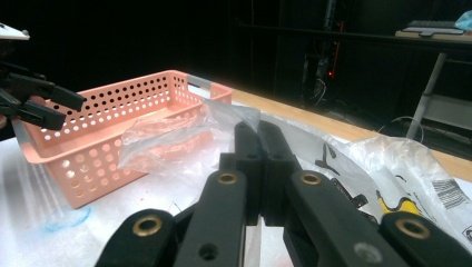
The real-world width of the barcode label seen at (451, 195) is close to 0.022 m.
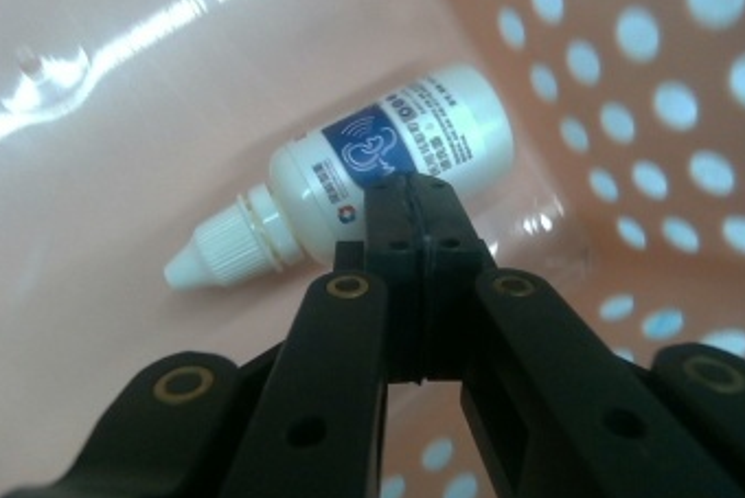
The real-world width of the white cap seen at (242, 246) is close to 0.016 m.
